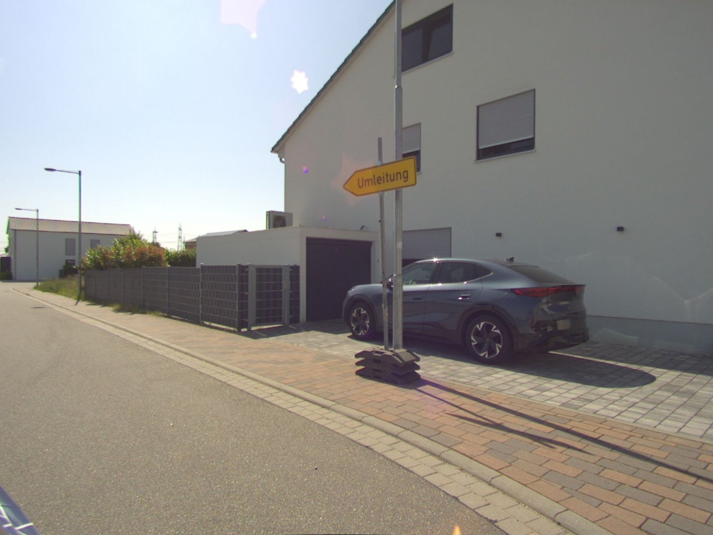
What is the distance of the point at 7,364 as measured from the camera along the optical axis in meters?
6.90

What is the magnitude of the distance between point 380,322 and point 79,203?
2089 centimetres

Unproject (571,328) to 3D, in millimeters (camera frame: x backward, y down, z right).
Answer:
(-6580, 856, 3124)

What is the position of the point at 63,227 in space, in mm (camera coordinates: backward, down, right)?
(-57781, -5247, -39018)

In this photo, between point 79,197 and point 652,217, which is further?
point 79,197

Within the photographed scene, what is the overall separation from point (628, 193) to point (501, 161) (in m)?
2.79

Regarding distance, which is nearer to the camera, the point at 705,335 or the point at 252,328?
the point at 705,335

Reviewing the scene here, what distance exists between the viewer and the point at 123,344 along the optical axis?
874 centimetres

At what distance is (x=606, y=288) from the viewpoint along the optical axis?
29.1 ft

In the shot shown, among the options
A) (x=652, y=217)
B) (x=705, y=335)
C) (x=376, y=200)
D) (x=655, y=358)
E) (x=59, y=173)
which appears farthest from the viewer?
(x=59, y=173)

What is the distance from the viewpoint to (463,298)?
22.9 feet

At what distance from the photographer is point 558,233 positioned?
9527mm

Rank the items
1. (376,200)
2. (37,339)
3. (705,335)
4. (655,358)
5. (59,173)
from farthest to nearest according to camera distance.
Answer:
(59,173) > (376,200) > (37,339) > (705,335) > (655,358)

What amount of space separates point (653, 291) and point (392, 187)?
5.83 m

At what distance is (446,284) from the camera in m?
7.24

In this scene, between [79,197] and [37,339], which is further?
[79,197]

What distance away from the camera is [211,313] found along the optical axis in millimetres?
10974

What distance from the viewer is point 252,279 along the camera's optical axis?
1005 centimetres

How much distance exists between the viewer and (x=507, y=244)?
10345 mm

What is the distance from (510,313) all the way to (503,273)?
2.14ft

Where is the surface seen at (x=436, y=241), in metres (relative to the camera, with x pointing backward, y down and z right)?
(-11.79, -0.67, 2.10)

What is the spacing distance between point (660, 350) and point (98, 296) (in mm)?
21004

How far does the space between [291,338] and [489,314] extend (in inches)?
160
